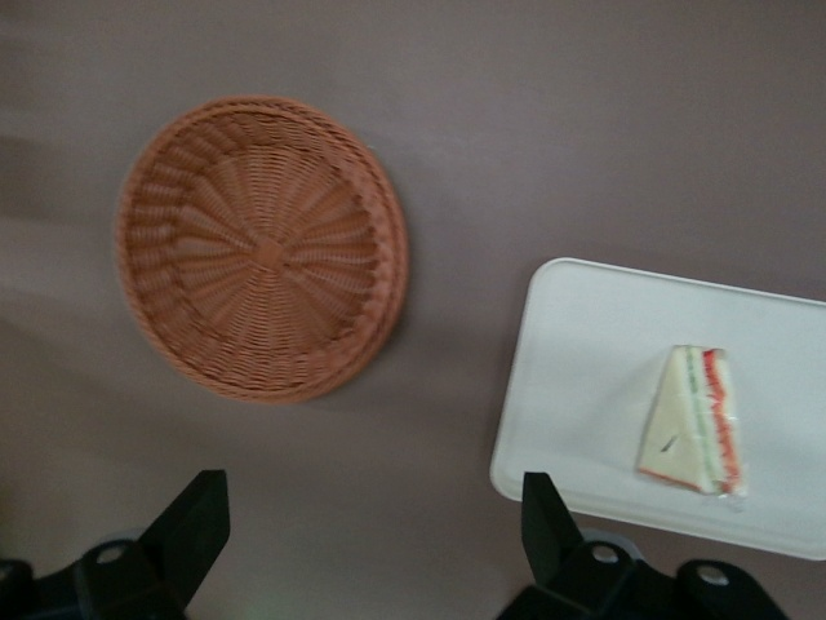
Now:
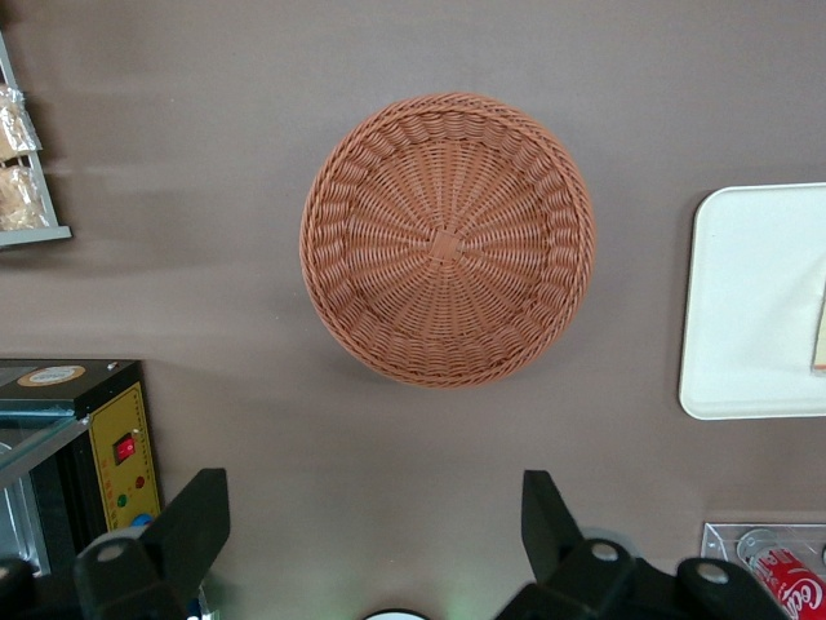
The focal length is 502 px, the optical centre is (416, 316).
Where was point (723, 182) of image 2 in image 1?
[565, 252]
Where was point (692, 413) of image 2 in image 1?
[502, 490]
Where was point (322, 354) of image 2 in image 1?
[139, 338]
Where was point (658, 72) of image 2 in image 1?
[515, 126]
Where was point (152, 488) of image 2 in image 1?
out of view
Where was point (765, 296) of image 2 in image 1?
[596, 381]
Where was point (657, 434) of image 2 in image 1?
[466, 503]
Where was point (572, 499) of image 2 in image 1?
[368, 551]
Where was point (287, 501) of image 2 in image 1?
[80, 483]
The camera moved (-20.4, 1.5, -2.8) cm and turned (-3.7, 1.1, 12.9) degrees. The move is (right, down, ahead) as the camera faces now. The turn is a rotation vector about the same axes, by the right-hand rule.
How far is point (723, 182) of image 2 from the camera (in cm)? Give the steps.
In image 1: (565, 252)
Lens distortion: small
Without the rotation = (565, 252) rotated by (3.7, -1.1, -12.9) degrees = (535, 188)
Parallax in x = 535 - 723 = -188 px
Pixels from centre = 535 - 416 = 119 px
Depth = (focal length · move right - pixels from centre · move ahead) / parallax = (502 · (-20.4) - 119 · (-2.8)) / (-188) = (-10240.8 - (-333.2)) / (-188) = -9907.6 / (-188) = 52.7 cm
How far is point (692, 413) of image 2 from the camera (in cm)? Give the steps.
In image 1: (502, 490)
Lens distortion: small
Without the rotation = (502, 490) rotated by (3.7, -1.1, -12.9) degrees = (523, 432)
Parallax in x = 523 - 692 = -169 px
Pixels from centre = 523 - 416 = 107 px
Depth = (focal length · move right - pixels from centre · move ahead) / parallax = (502 · (-20.4) - 107 · (-2.8)) / (-169) = (-10240.8 - (-299.6)) / (-169) = -9941.2 / (-169) = 58.8 cm
